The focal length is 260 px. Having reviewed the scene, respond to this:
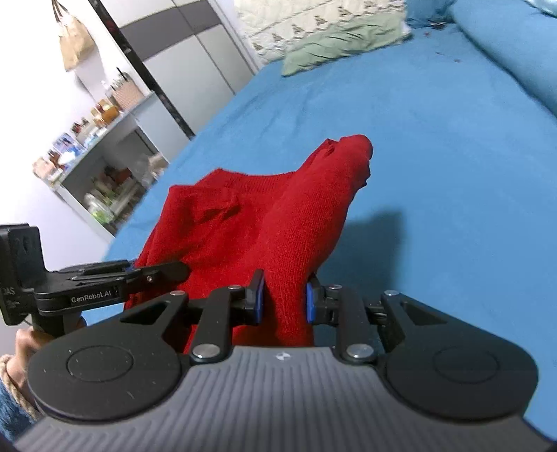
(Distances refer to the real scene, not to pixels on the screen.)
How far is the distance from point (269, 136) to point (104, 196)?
1.053 meters

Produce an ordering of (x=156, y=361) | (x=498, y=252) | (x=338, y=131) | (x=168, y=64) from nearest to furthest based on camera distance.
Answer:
(x=156, y=361), (x=498, y=252), (x=338, y=131), (x=168, y=64)

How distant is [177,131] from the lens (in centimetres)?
121.5

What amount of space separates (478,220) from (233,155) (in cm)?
60.1

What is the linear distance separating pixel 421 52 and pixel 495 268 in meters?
0.805

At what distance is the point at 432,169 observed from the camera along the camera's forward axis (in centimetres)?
33.4

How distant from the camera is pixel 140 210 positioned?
0.737m

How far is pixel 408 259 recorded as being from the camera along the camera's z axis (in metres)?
0.269

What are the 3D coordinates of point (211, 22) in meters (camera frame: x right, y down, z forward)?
(-0.469, -1.408, 1.335)

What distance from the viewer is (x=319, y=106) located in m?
0.655

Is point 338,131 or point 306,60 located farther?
point 306,60

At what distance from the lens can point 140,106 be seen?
1.001m

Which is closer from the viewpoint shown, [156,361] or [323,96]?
[156,361]

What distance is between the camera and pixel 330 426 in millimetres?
37

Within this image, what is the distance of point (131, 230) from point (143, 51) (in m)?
1.043

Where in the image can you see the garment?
(278,215)

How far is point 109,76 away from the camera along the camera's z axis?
1.053 m

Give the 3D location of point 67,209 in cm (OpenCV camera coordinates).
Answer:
(-118.3, -8.7, 108.6)
